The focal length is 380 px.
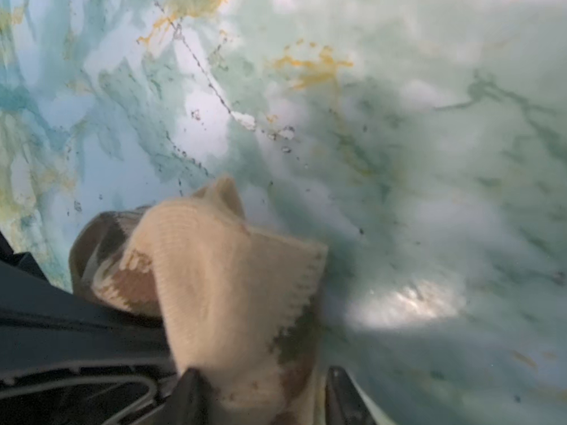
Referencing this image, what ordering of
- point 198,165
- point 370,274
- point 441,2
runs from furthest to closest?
point 198,165, point 370,274, point 441,2

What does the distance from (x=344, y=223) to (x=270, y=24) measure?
0.055 metres

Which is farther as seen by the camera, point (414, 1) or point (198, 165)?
point (198, 165)

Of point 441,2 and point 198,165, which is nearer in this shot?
point 441,2

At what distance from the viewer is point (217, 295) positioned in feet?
0.276

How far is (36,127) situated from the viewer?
230mm

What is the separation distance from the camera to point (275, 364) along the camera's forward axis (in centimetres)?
9.2

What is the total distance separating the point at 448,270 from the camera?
8.6cm

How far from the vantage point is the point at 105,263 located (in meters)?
0.104

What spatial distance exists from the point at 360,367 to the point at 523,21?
83 mm

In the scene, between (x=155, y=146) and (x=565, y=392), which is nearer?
(x=565, y=392)

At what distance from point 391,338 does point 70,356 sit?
8.3cm

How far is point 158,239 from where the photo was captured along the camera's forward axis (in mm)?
88

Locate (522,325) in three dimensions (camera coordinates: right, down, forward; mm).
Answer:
(46, 20, 80)

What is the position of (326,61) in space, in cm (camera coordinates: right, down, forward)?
(1.1, -3.6, 9.4)

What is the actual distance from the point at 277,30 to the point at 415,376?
9.0 centimetres

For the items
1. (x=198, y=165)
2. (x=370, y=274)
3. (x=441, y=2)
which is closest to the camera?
(x=441, y=2)

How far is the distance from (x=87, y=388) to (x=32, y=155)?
0.181m

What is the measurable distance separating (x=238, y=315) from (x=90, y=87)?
0.480 feet

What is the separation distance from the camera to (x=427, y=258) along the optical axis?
8.9 centimetres

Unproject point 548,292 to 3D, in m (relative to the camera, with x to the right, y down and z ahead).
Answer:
(0.049, 0.014, 0.076)

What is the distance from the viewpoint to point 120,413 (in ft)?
0.373

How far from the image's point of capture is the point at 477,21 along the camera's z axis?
73mm
